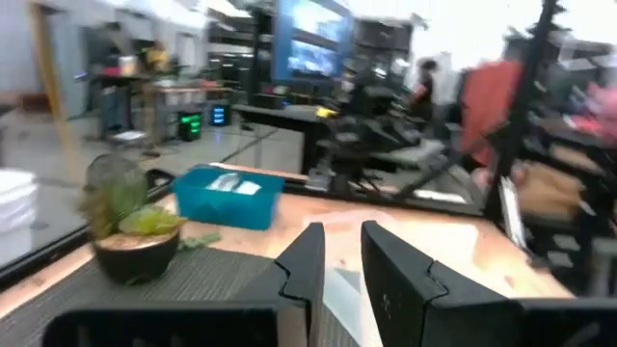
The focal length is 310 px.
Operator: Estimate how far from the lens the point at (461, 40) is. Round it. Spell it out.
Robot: Fourteen feet.
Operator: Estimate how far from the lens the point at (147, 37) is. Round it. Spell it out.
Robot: Fifteen feet.
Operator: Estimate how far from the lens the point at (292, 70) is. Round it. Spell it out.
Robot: Four feet.
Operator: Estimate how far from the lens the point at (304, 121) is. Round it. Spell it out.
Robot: Four feet.
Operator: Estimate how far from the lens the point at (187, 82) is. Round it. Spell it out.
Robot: Sixteen feet.
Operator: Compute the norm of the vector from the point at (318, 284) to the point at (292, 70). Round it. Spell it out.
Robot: Four feet.
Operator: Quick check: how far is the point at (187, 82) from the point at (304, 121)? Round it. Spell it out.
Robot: Fourteen feet.
